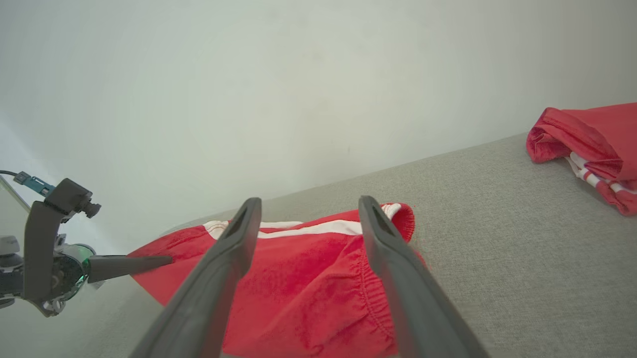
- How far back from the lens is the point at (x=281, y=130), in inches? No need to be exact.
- 25 inches
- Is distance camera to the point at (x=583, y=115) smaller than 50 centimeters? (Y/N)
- Y
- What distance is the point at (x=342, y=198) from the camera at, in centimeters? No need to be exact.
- 40 centimeters
